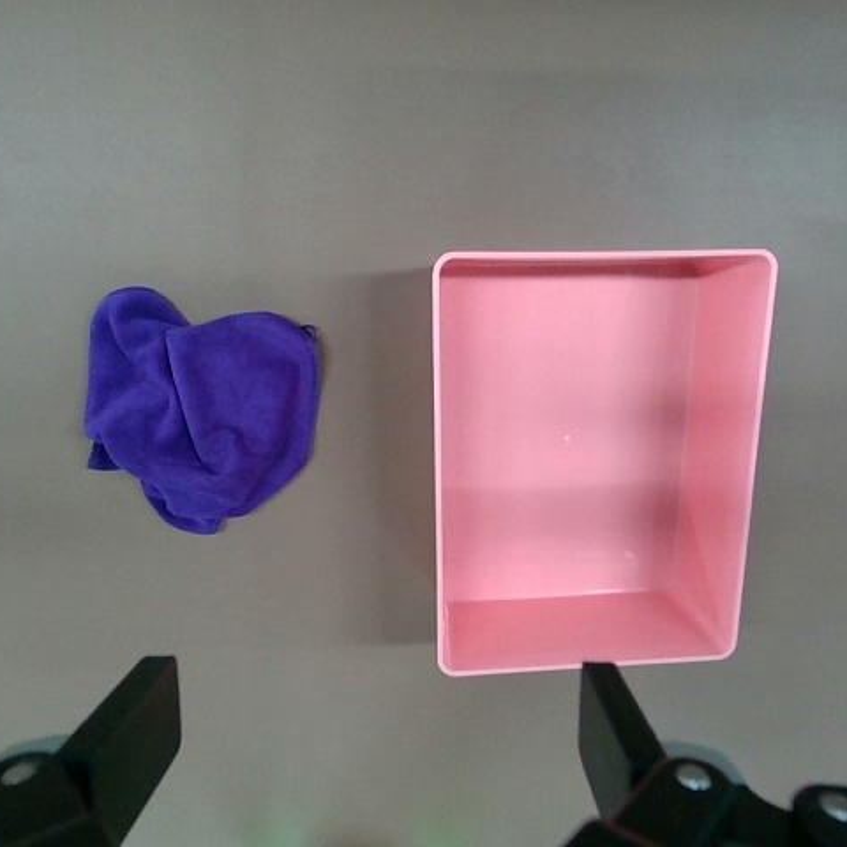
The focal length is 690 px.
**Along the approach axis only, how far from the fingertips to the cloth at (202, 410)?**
38.7 cm

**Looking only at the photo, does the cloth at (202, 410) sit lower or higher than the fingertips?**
Higher

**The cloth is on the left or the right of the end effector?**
Left

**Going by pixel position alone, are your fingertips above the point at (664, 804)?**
Yes

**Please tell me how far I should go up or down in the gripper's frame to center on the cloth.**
Up: 2.8 cm

